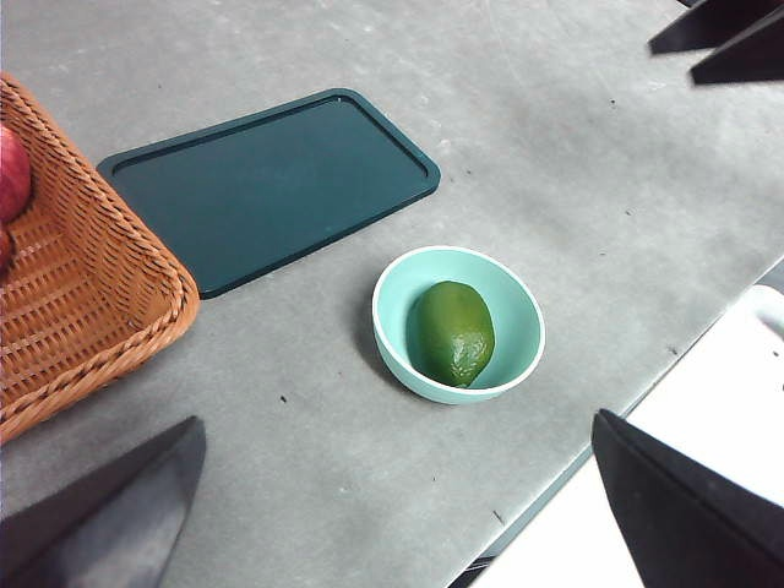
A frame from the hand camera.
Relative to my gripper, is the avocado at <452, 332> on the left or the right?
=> right
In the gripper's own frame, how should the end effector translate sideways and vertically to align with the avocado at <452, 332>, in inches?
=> 1.3 inches right; 3.4 inches down
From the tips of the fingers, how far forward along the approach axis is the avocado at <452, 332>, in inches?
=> 9.6 inches
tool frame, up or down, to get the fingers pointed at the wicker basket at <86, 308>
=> down
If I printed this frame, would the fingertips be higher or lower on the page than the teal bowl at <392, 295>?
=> lower
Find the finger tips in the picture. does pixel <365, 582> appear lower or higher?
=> lower
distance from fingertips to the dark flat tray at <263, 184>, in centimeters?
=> 40.5 centimeters
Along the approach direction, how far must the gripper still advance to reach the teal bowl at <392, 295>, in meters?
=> 0.278 meters
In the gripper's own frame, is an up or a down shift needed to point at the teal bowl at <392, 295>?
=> down
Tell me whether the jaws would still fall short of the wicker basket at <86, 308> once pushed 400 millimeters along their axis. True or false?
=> false
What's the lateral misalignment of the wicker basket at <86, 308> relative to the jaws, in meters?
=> 0.214 meters left
